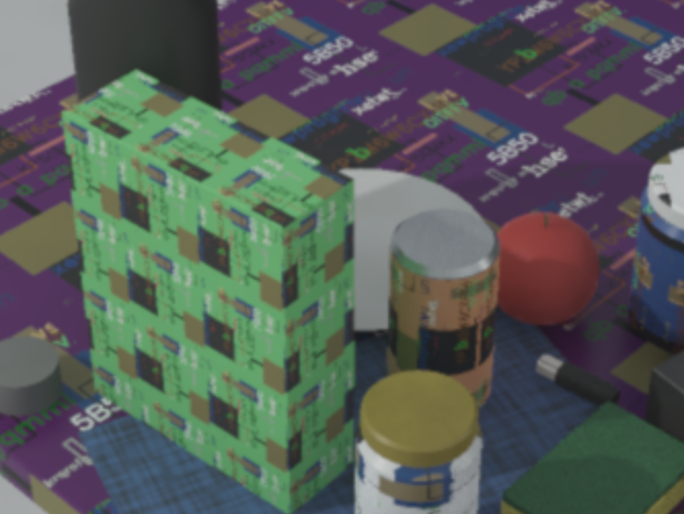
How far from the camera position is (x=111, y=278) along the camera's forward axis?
3.373ft

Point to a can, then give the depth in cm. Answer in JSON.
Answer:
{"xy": [444, 297], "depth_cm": 102.0}

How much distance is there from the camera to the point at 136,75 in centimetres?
100.4

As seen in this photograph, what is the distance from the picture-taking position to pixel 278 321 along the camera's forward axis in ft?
3.070

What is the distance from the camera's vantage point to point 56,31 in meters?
2.899

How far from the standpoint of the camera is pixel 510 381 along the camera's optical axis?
1.116 meters

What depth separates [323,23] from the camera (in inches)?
57.50

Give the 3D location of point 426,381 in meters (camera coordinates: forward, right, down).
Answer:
(0.936, 0.045, 0.067)

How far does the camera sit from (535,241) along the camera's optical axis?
1119mm

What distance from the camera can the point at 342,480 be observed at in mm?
1049
